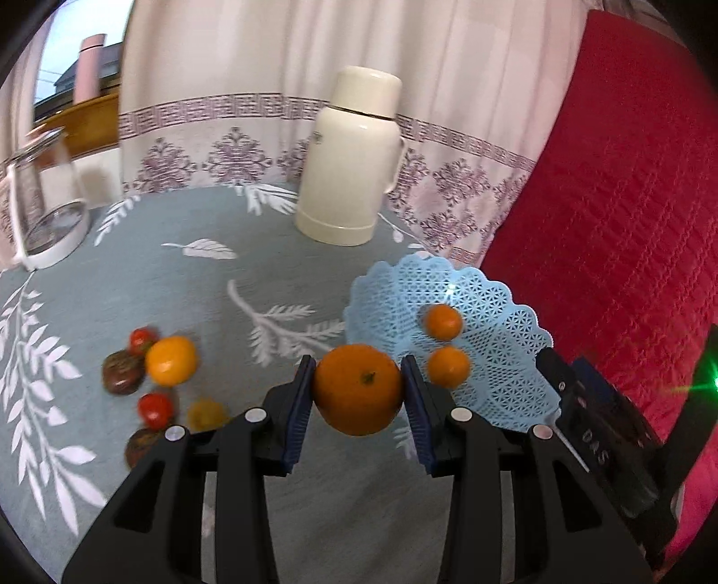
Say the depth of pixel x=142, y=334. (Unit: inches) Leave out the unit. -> 7.1
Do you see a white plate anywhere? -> no
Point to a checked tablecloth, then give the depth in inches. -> not visible
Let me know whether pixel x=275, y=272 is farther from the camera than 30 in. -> no
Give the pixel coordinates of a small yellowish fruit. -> x=207, y=414
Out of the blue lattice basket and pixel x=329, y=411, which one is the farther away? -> blue lattice basket
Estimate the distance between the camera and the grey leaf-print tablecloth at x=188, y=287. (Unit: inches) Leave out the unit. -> 10.1
